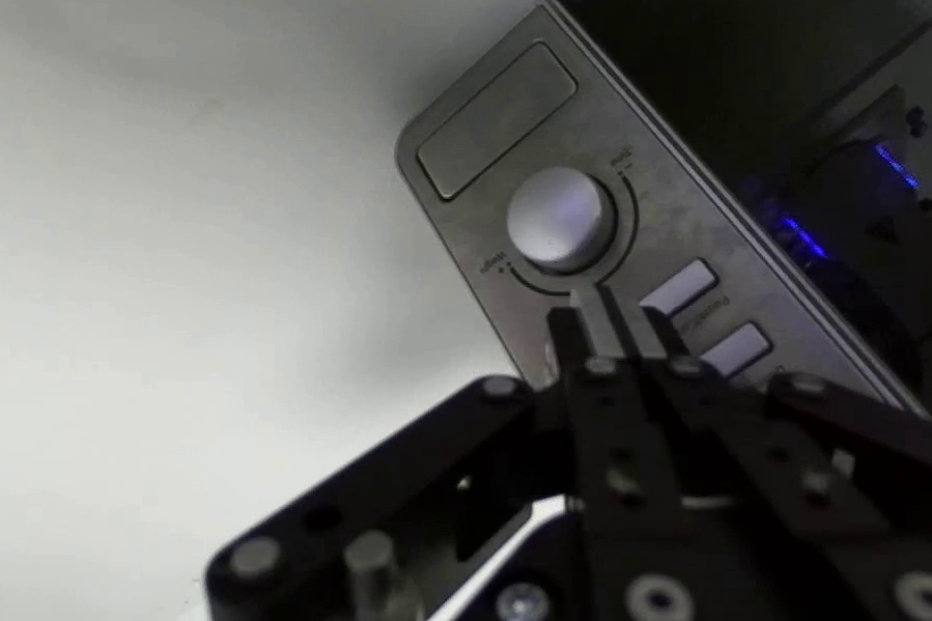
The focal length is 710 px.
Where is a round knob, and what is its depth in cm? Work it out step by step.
Pixel: (559, 213)
Endpoints: (520, 186), (602, 253)
Size in the image = √((602 − 520)² + (253 − 186)²) = 106 px
Physical size ≈ 3.2 cm
Depth = focal length × physical size / size in the image = 710 × 3.2 / 106 = 21.4 cm
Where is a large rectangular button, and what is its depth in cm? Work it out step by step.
Pixel: (531, 88)
Endpoints: (429, 177), (559, 63)
Size in the image = √((559 − 429)² + (177 − 63)²) = 173 px
Physical size ≈ 5.8 cm
Depth = focal length × physical size / size in the image = 710 × 5.8 / 173 = 23.8 cm
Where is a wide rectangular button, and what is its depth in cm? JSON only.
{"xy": [743, 347], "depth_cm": 18.4}
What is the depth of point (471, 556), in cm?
11.0
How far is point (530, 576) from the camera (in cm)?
8.1
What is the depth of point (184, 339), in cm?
32.1
